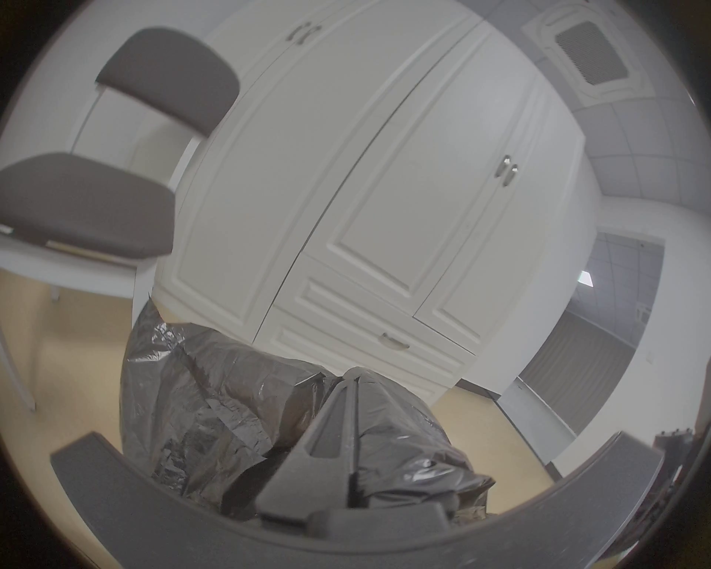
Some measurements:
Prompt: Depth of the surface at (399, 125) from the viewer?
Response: 42.9 centimeters

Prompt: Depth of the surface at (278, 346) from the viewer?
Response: 59.5 centimeters

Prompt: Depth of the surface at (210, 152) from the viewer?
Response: 39.5 centimeters

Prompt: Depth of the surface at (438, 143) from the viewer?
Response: 45.1 centimeters

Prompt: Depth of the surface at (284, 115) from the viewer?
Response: 39.3 centimeters

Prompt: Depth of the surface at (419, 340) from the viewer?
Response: 62.9 centimeters

